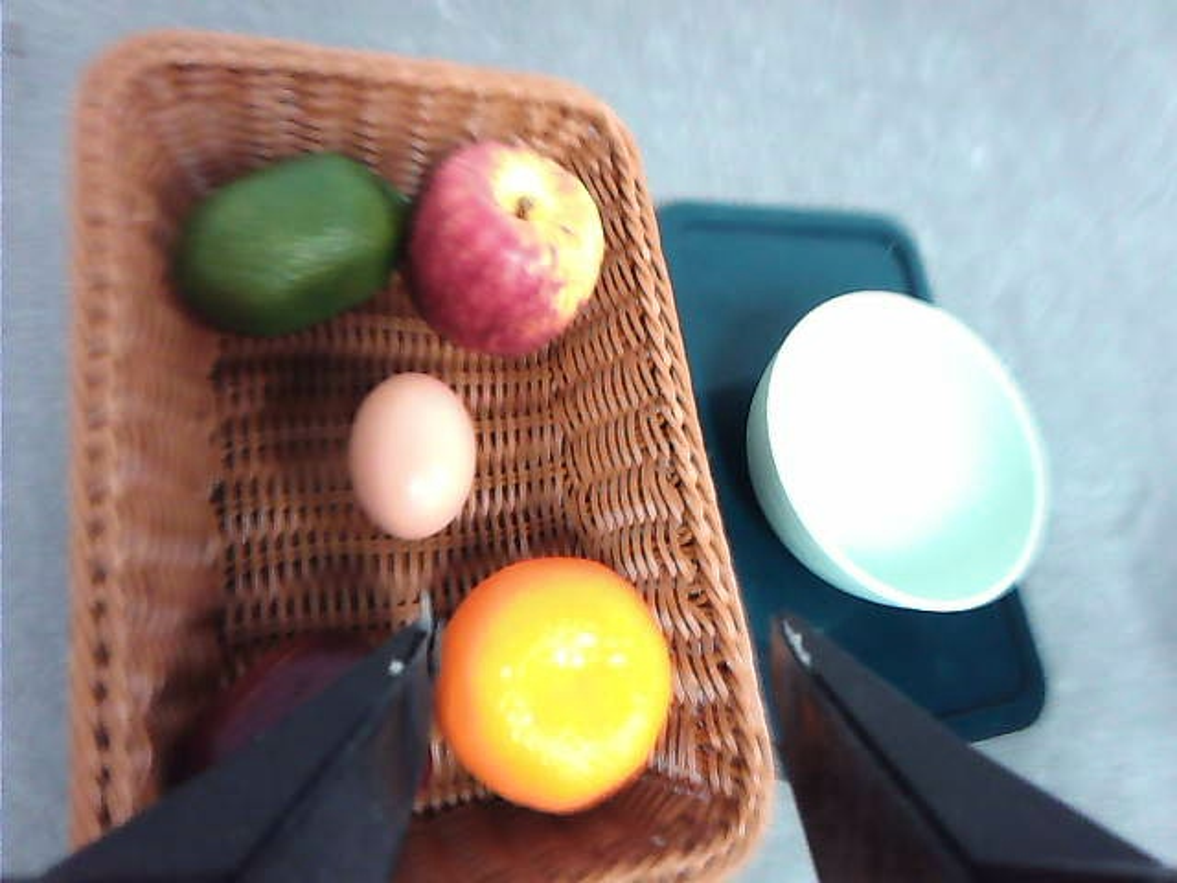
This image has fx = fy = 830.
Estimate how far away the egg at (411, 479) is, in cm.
28.8
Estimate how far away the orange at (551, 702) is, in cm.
25.4
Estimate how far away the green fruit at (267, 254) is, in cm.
28.3
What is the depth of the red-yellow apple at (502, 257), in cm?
30.9
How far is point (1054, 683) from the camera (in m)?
0.416
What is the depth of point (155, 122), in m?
0.285
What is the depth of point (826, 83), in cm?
49.5
